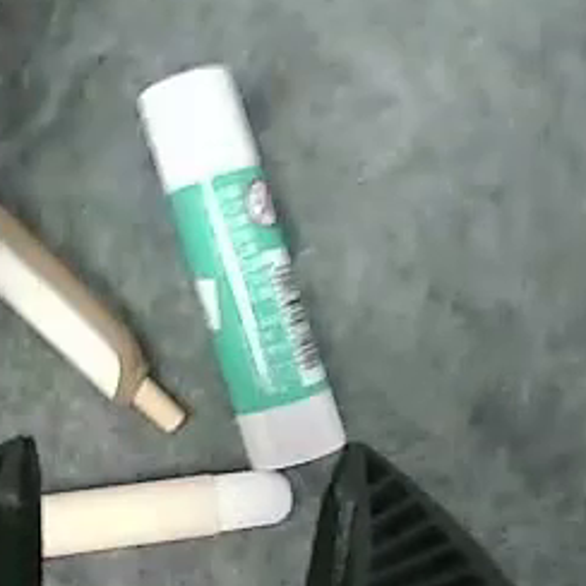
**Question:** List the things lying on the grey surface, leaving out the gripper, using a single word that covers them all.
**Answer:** Tubes

**Question:** Could you tell me how long the glue stick at <243, 265> is in the real world? Reply in plain English.
**Answer:** About 8.2 centimeters, I think.

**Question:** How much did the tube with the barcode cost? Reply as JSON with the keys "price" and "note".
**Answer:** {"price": null, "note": "The photo doesn't show what it cost, so I can't tell."}

**Question:** Is the glue stick at <243, 265>'s width bigger than 4 centimeters? Write 1 for yes and 0 for no.
**Answer:** 0

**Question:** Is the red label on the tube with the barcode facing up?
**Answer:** The label on that tube is green, not red, and its barcode side is partly facing up.

**Question:** Compute the depth of the glue stick at <243, 265> in camera coordinates. Reply in plain English.
**Answer:** It's 21.6 centimeters away.

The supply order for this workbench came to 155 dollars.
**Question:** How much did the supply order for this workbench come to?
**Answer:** The supply order came to 155 dollars.

